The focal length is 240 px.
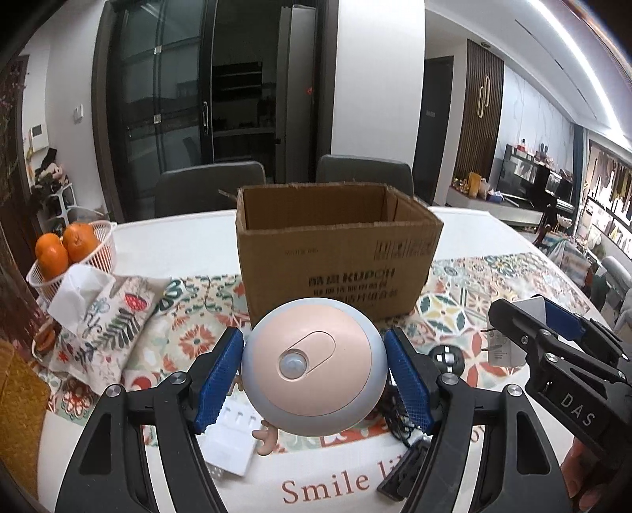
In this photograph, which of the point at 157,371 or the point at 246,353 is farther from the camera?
the point at 157,371

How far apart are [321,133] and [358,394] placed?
1460 millimetres

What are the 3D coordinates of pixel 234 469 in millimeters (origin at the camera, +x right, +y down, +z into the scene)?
(-70, 179, 152)

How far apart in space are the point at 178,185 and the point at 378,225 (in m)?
0.664

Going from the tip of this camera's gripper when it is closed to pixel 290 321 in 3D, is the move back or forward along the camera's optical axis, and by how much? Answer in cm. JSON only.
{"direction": "back", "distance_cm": 2.2}

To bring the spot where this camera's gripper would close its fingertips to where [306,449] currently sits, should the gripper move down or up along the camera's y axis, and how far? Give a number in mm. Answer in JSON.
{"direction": "down", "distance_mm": 141}

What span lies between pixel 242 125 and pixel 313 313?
11.420ft

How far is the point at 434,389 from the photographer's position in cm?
6.9

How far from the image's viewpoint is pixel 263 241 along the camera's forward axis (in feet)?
0.688

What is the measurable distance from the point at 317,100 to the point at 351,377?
1.547m

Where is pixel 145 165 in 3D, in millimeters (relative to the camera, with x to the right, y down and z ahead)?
(-1129, -690, 1241)

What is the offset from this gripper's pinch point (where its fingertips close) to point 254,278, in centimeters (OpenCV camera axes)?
(-5.6, -2.5, 9.7)

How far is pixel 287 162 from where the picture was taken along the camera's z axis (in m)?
1.570

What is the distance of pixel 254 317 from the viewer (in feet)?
0.862

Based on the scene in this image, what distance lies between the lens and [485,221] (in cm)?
69.2

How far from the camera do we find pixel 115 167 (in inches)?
45.51

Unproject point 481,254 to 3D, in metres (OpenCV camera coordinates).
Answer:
(0.424, -0.034, 0.505)

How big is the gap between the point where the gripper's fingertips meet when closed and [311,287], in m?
0.125

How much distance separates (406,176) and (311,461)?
3.018ft

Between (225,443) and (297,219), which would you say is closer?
(225,443)

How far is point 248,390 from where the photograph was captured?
99mm

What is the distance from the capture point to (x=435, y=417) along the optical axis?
6.0 centimetres

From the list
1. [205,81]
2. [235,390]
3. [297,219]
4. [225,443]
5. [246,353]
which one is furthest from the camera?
[205,81]

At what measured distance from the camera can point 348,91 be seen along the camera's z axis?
112.6cm

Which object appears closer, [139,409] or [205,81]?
[139,409]

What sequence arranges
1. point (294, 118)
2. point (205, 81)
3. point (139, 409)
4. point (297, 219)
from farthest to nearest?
1. point (294, 118)
2. point (205, 81)
3. point (297, 219)
4. point (139, 409)

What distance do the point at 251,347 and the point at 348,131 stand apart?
147.8 centimetres
